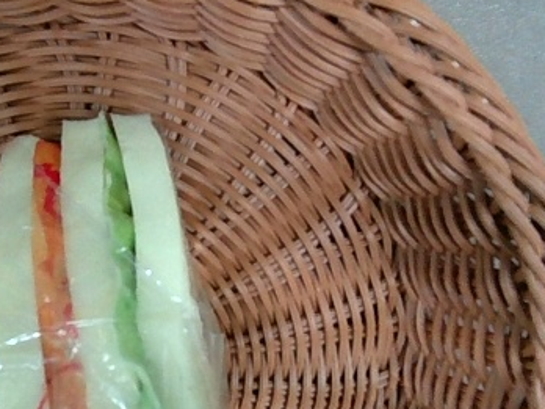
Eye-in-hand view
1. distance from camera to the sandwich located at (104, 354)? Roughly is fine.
13 centimeters.
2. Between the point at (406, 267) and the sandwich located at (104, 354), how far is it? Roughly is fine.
11 centimeters.
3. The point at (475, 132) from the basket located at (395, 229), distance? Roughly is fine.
6 centimeters.
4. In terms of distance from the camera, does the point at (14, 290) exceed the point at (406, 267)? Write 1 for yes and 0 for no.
0
